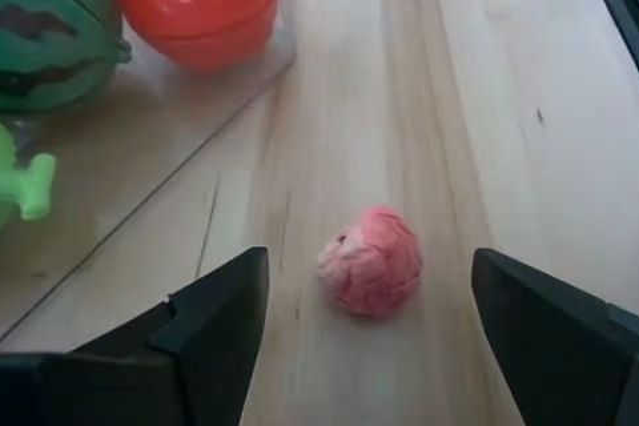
[request] After swapping the pink ball with the melon, is the pink ball on the left or right side of the melon, as seen by the camera?
[reply] left
[request] Suppose the pink ball and the melon swapped positions. From the camera's view, which side of the melon would the pink ball sit on, right or left?
[reply] left
[request] If you crop this photo a little at a time from the bottom edge, which of the pink ball or the melon gets cut off first?
[reply] the pink ball
